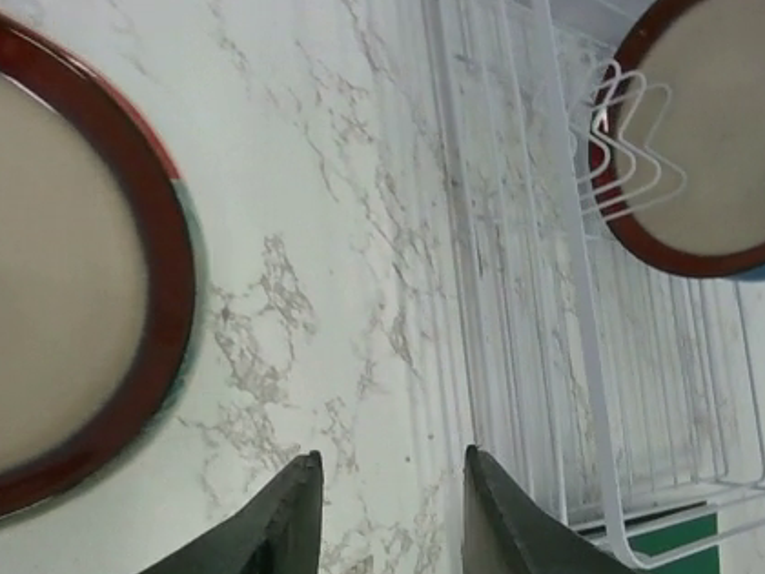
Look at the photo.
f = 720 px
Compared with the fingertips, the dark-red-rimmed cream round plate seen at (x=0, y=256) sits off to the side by 16.0 cm to the left.
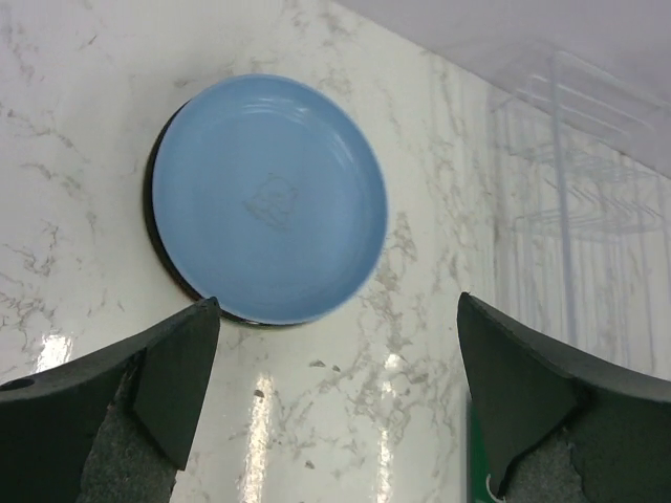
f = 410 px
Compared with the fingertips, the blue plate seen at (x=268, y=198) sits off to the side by 5.9 cm to the left.
